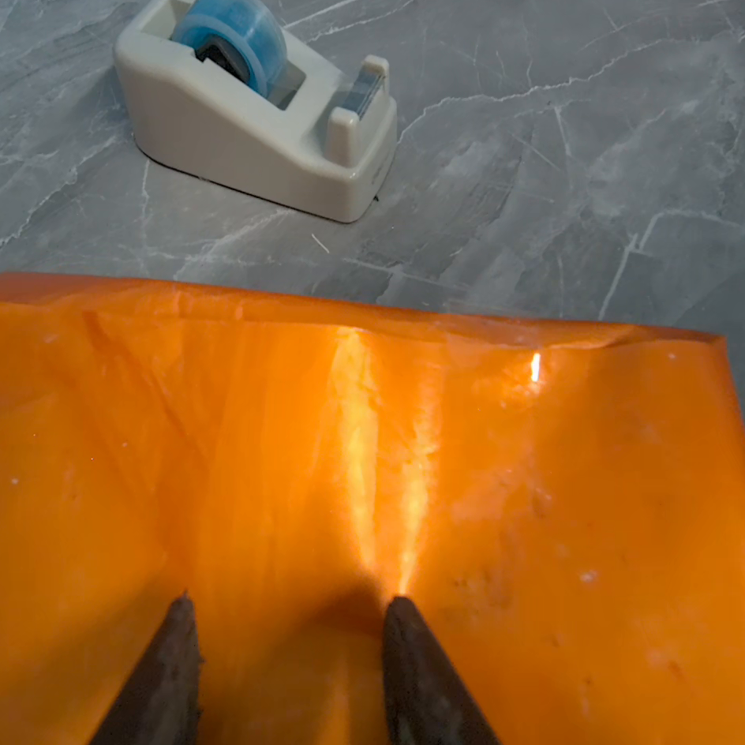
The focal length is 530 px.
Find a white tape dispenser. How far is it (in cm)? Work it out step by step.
Pixel: (245, 111)
Edge pixels: (114, 48), (395, 140)
Size in the image = sqrt((395 - 114)^2 + (140 - 48)^2) = 296 px
Real size ≈ 11.9 cm
Depth = focal length * real size / size in the image = 530 * 11.9 / 296 = 21.3 cm
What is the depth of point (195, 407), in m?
0.114
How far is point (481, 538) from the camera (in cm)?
10.4
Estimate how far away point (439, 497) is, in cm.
10.8
